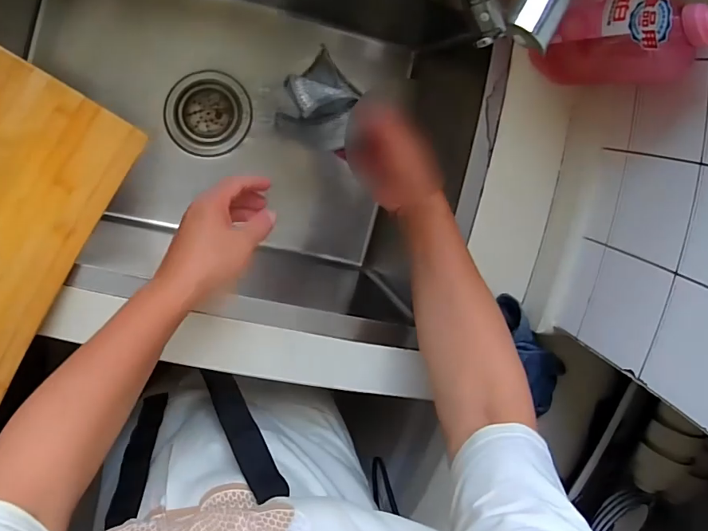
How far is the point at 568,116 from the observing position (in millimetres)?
530

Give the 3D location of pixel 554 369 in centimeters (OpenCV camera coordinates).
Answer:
(27.0, 13.2, 60.0)

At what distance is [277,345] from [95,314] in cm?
19.0

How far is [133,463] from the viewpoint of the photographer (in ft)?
1.435

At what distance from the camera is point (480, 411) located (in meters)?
0.391

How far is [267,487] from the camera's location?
385mm

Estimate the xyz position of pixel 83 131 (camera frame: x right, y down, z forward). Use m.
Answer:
(-0.238, -0.124, 0.381)

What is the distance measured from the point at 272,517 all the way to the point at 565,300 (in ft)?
1.269

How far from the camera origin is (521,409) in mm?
394

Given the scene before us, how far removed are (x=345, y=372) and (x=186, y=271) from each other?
0.246m

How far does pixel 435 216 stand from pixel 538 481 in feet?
0.846

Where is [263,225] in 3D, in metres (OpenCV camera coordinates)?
(-0.074, -0.033, 0.401)

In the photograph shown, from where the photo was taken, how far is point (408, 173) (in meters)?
0.462

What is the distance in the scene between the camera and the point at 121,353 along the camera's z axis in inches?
12.13

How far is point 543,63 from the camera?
1.628 ft

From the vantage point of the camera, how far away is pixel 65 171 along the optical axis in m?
0.380
